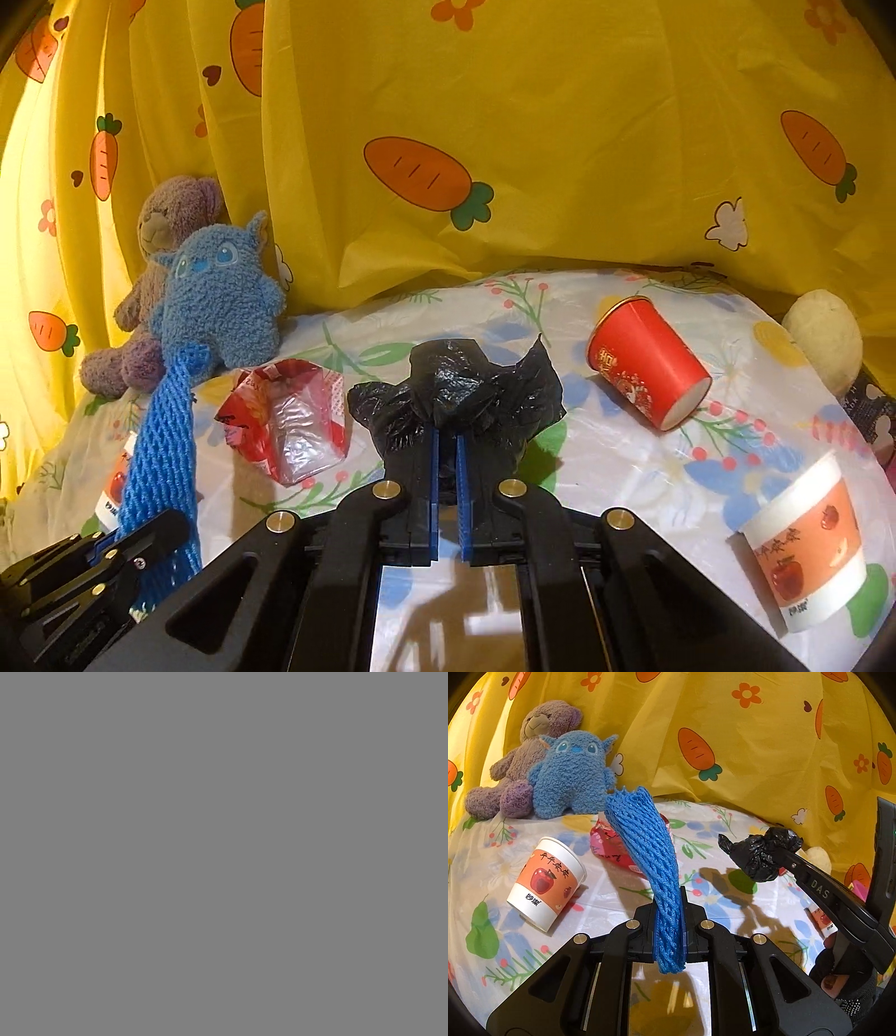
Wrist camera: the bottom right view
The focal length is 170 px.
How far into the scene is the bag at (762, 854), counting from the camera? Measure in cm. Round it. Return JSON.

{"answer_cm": 18}

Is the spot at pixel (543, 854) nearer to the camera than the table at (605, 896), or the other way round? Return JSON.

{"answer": "spot at pixel (543, 854)"}

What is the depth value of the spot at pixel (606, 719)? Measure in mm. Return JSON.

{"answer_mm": 304}

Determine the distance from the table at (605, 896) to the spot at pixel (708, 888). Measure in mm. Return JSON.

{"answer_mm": 147}

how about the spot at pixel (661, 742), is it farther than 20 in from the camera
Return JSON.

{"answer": false}

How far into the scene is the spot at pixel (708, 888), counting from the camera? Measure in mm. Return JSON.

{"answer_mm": 246}

